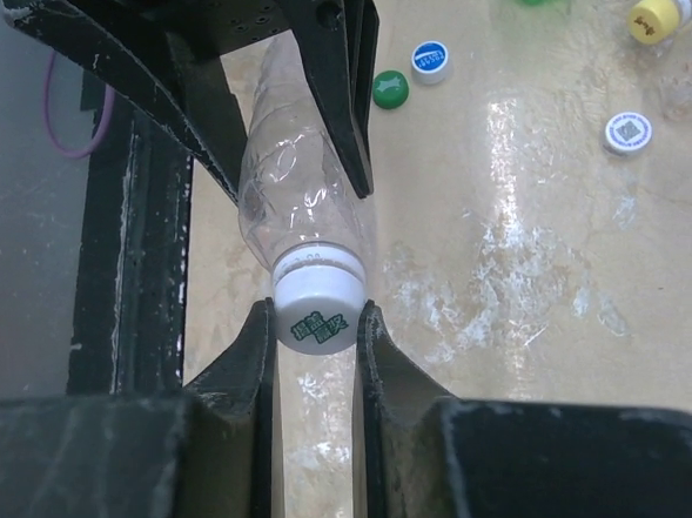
Input: If you cut out the green cap seen at column 390, row 83 and the white bottle cap seen at column 627, row 134 and pasted them in a row keeping their left-to-right order, which would be leftmost, the green cap seen at column 390, row 83 or the white bottle cap seen at column 627, row 134?
Output: The green cap
Input: If the white bottle cap seen at column 627, row 134 slid into the green cap seen at column 390, row 83, which way would the green cap seen at column 390, row 83 get knocked from the camera's view, left or right?
Output: Left
